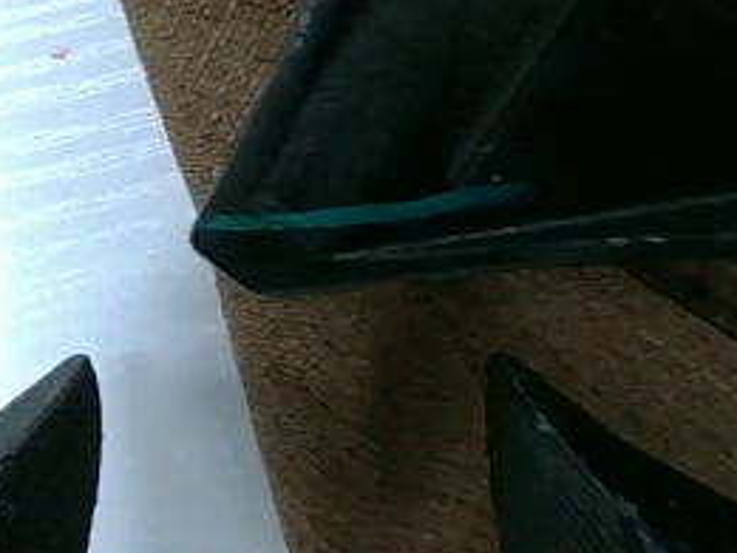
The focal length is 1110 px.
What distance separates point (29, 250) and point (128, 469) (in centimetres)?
3.7

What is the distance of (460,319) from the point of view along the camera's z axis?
16.3cm

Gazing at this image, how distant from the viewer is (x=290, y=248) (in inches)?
5.10

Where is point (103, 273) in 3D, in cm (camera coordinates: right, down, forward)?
(-3.9, 0.0, 16.0)

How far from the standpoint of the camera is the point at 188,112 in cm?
14.7

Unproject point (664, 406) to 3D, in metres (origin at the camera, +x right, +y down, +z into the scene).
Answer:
(0.044, 0.019, 0.168)

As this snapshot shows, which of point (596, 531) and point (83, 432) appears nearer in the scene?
point (596, 531)

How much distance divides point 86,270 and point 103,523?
4.0 centimetres

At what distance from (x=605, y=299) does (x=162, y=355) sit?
0.215ft

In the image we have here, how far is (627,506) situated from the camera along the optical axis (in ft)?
0.313

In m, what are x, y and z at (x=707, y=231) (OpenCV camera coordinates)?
(0.032, -0.004, 0.106)

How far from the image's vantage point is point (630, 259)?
114mm

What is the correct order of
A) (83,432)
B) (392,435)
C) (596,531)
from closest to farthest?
(596,531)
(83,432)
(392,435)

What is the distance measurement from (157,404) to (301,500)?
0.086 feet

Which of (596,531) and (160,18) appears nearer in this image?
(596,531)

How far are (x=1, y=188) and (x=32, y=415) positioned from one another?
0.150 ft

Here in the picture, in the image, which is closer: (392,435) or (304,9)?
(304,9)

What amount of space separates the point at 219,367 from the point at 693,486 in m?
0.083

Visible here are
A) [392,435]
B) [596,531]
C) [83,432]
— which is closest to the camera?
[596,531]

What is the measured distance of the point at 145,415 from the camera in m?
0.167

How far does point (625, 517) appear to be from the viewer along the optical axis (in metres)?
0.093

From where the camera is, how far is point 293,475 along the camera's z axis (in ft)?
0.528

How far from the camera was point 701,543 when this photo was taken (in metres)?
0.088
